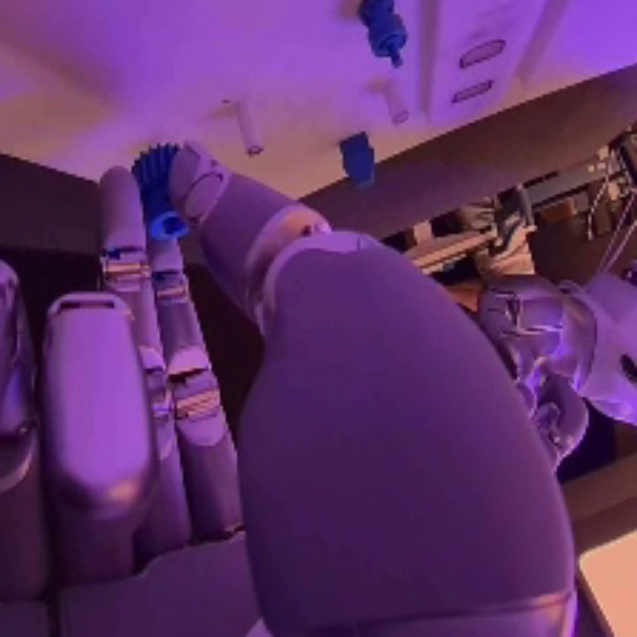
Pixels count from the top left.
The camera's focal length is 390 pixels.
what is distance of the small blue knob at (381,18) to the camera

~4.7 inches

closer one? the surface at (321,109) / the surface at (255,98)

the surface at (255,98)

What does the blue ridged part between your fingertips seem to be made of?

It seems to be made of plastic.

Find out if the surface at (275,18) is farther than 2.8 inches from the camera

yes

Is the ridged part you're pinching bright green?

No, it's blue.

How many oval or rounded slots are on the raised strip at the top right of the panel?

Two.

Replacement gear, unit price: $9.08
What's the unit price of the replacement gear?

$9.08

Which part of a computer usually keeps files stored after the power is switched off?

The hard drive or SSD.

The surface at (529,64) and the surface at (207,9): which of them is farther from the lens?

the surface at (529,64)

